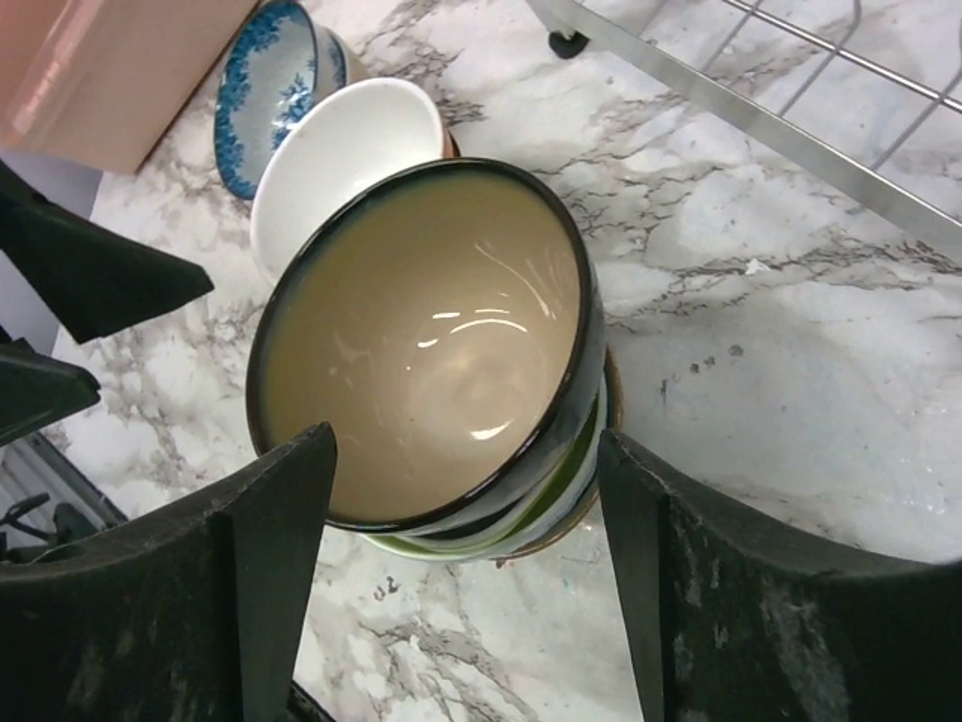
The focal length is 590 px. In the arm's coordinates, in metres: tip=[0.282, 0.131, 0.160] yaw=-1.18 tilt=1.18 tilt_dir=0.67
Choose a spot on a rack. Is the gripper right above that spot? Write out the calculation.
Rack: pixel (913, 211)
Going straight down, the gripper lands at: (559, 455)
Gap right in the picture ≈ 0.108 m
Gap up in the picture ≈ 0.087 m
Picture right, in the arm's axes = (cos(yaw), sin(yaw)) = (cos(-1.18), sin(-1.18)) = (0.381, -0.925)
Picture up, in the arm's axes = (-sin(yaw), cos(yaw)) = (0.925, 0.381)
Move = gap right × picture right + gap up × picture up = 0.108 × (0.381, -0.925) + 0.087 × (0.925, 0.381) = (0.122, -0.067) m
Goal = tip + move = (0.282, 0.131) + (0.122, -0.067) = (0.404, 0.064) m
Length of the move = √(0.122² + (-0.067)²) = 0.139 m
Lined up (within 0.02 m)? 0.139 ≥ 0.02, so no
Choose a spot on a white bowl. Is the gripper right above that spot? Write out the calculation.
White bowl: pixel (379, 127)
Going straight down, the gripper lands at: (559, 455)
Gap right in the picture ≈ -0.106 m
Gap up in the picture ≈ 0.174 m
Picture right, in the arm's axes = (cos(yaw), sin(yaw)) = (cos(-1.18), sin(-1.18)) = (0.381, -0.925)
Picture up, in the arm's axes = (-sin(yaw), cos(yaw)) = (0.925, 0.381)
Move = gap right × picture right + gap up × picture up = -0.106 × (0.381, -0.925) + 0.174 × (0.925, 0.381) = (0.121, 0.164) m
Goal = tip + move = (0.282, 0.131) + (0.121, 0.164) = (0.403, 0.295) m
Length of the move = √(0.121² + 0.164²) = 0.204 m
Lined up (within 0.02 m)? 0.204 ≥ 0.02, so no
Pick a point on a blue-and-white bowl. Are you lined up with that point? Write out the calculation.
Blue-and-white bowl: pixel (289, 60)
Going straight down, the gripper lands at: (559, 455)
Gap right in the picture ≈ -0.202 m
Gap up in the picture ≈ 0.270 m
Picture right, in the arm's axes = (cos(yaw), sin(yaw)) = (cos(-1.18), sin(-1.18)) = (0.381, -0.925)
Picture up, in the arm's axes = (-sin(yaw), cos(yaw)) = (0.925, 0.381)
Move = gap right × picture right + gap up × picture up = -0.202 × (0.381, -0.925) + 0.270 × (0.925, 0.381) = (0.173, 0.290) m
Goal = tip + move = (0.282, 0.131) + (0.173, 0.290) = (0.455, 0.421) m
Length of the move = √(0.173² + 0.290²) = 0.338 m
Lined up (within 0.02 m)? 0.338 ≥ 0.02, so no
